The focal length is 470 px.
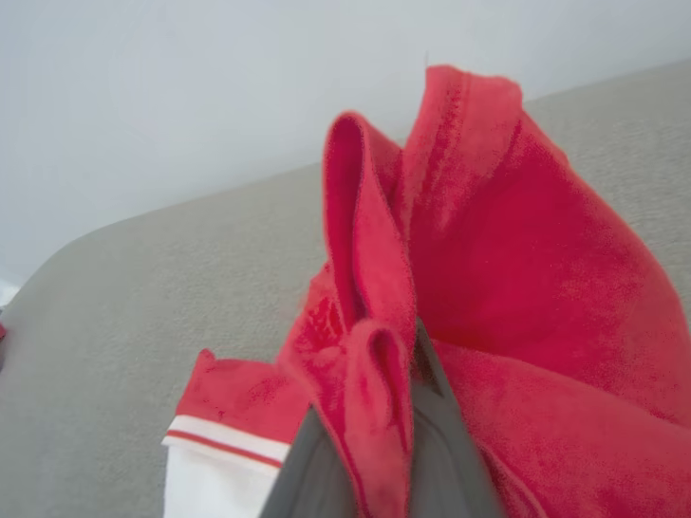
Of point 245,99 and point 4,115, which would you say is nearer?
point 245,99

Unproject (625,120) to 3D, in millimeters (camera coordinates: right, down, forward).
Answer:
(182, -91, 293)

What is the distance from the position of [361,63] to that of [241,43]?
0.460 ft

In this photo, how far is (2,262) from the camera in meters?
1.123

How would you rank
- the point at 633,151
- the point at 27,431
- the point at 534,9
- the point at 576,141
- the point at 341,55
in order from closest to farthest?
1. the point at 633,151
2. the point at 576,141
3. the point at 27,431
4. the point at 534,9
5. the point at 341,55

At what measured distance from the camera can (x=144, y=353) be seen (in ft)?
1.215

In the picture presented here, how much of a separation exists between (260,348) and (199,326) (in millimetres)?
73

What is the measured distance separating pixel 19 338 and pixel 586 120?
58.3cm

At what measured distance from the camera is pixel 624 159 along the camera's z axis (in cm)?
26.7

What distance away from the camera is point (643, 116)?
0.949ft

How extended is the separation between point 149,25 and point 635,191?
1.863ft

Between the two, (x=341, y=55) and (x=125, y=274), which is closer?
(x=125, y=274)

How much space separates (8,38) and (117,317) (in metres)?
0.469

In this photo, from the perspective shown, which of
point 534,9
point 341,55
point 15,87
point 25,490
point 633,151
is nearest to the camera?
point 633,151

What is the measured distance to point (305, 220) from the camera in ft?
1.290

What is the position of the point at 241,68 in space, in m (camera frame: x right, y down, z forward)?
(-0.120, -0.224, 0.600)

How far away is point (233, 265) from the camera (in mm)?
396

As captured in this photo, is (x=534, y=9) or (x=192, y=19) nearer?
(x=534, y=9)

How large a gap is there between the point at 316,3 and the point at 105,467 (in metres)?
0.471

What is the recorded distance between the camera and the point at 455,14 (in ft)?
1.588

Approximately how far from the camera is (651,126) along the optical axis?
277 millimetres

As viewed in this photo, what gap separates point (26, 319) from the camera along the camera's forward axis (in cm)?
55.6

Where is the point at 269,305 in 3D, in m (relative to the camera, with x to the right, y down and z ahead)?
(-0.053, 0.033, 0.334)
